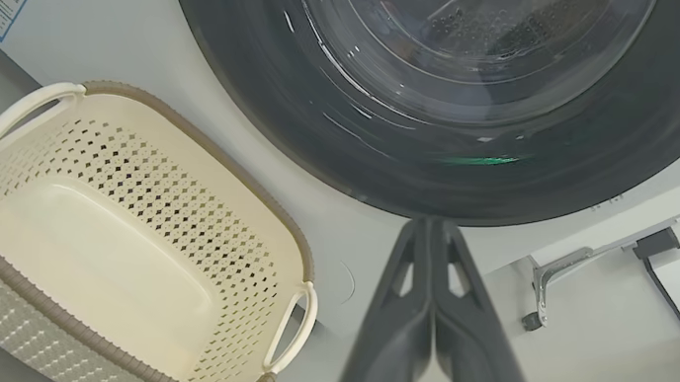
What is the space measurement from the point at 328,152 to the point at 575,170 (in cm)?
20.7

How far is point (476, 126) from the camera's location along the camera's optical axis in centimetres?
40.7

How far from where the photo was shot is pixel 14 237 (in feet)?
1.40

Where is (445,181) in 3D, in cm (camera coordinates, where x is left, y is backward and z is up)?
(-9.1, -40.7, 0.9)

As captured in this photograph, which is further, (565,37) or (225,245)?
(225,245)

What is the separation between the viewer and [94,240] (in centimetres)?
47.4

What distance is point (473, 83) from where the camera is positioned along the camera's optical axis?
401 millimetres

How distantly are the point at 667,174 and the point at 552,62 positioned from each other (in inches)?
5.56

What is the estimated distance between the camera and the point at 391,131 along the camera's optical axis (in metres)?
0.41

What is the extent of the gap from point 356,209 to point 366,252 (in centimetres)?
5.7

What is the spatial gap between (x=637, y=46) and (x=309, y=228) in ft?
1.12

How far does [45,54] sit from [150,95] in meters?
0.11

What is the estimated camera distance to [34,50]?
46.0cm

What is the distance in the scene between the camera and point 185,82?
0.43 metres

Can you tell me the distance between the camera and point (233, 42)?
1.249ft

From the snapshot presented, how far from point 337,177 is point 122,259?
222 mm

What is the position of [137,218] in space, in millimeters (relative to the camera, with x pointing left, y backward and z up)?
(190, -495, -26)

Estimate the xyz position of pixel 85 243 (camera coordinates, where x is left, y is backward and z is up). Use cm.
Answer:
(22.4, -46.7, -4.7)

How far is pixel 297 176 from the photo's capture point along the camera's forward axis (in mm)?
464
